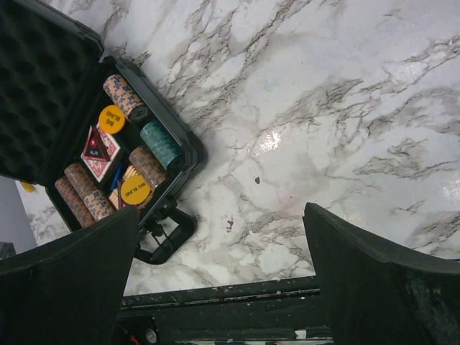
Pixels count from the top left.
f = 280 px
What is the distance between the camera and the yellow disc at (112, 120) in centimetres? Answer in a sentence. Answer: The yellow disc at (112, 120) is at a depth of 46.4 centimeters.
Quick one: lateral offset from the jaws to the red triangle at (95, 150) in centimetres? Answer in a sentence. Answer: The lateral offset of the red triangle at (95, 150) from the gripper fingertips is 23.0 centimeters left.
Is the lid positioned less than 20 centimeters from the arm's fingertips? Reply YES or NO. Answer: NO
Is the red triangle at (95, 150) beyond where the jaws end up after a 18 centimeters advance along their pointing direction? Reply YES or NO. Answer: YES
